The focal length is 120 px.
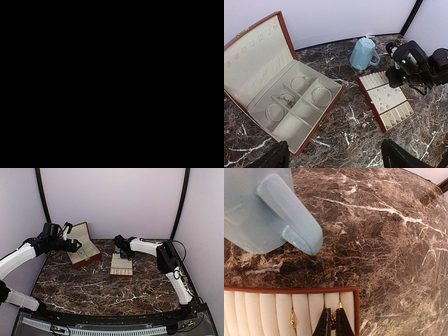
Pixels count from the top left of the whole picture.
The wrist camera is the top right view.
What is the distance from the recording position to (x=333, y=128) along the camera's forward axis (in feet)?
1.098

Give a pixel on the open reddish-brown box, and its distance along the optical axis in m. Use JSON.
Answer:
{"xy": [245, 70], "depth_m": 0.241}

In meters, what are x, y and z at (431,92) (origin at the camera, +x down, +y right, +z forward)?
(0.041, 0.496, 0.462)

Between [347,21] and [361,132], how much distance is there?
0.466 m

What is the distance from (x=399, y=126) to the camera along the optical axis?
0.357 m

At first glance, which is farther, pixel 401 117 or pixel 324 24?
pixel 324 24

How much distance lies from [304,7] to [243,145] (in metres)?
0.500

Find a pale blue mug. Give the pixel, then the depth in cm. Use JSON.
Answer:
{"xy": [364, 53], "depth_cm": 40.1}

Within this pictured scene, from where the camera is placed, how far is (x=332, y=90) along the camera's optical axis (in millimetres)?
388

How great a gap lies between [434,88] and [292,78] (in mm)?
681

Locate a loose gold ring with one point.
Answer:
(377, 158)

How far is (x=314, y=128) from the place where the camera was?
0.901 ft

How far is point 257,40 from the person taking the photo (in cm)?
24.4

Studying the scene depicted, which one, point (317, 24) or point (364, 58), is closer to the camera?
point (364, 58)

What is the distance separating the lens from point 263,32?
0.814 feet

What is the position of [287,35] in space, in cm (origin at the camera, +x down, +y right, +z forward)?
(-14.3, -13.1, 31.3)

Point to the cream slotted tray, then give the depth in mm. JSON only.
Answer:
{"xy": [371, 105], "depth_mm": 378}

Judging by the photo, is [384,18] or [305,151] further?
[384,18]

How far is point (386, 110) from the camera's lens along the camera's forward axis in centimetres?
36.0

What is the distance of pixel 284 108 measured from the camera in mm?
329

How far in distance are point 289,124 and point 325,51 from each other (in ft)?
1.075
